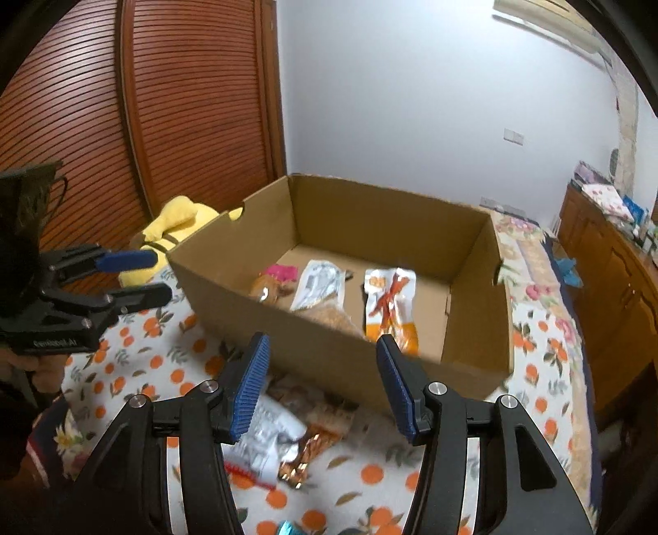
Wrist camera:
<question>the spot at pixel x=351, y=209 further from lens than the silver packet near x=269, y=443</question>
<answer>yes</answer>
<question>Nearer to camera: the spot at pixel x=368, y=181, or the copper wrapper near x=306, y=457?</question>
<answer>the copper wrapper near x=306, y=457</answer>
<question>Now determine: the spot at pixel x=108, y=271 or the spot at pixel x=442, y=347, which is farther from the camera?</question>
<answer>the spot at pixel x=442, y=347</answer>
